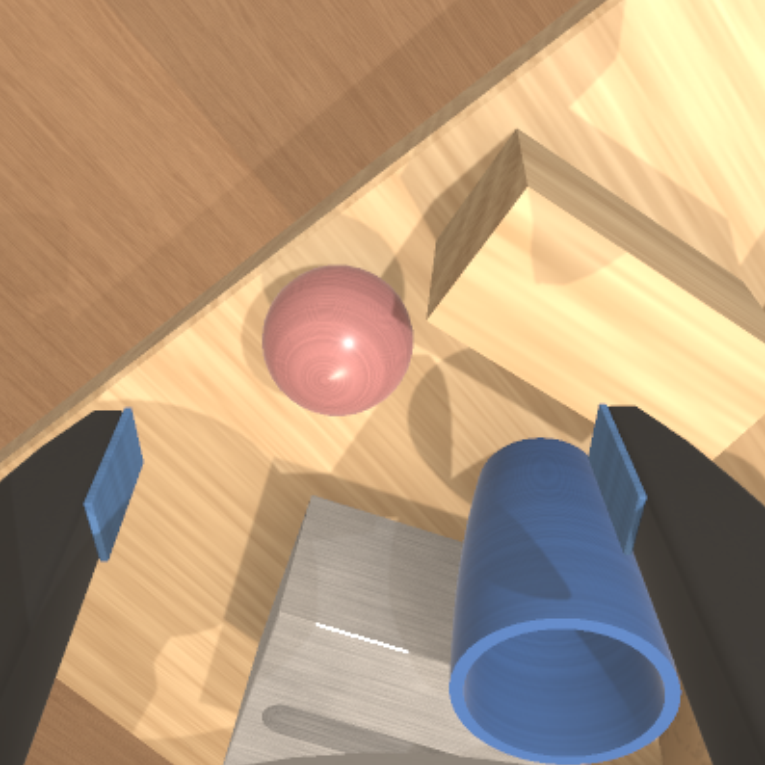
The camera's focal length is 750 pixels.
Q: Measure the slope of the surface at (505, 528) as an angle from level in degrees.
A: roughly 85 degrees
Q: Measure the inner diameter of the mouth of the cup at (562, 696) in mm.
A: roughly 50mm
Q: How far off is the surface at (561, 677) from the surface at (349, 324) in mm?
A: roughly 123mm
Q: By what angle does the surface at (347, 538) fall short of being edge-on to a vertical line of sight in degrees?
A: roughly 0 degrees
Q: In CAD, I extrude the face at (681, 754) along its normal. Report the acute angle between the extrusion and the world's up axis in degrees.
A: roughly 89 degrees
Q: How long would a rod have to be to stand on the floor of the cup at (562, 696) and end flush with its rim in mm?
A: roughly 76mm
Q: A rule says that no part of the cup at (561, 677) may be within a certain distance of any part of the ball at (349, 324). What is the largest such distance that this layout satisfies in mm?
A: roughly 46mm
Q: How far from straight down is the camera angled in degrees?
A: roughly 33 degrees
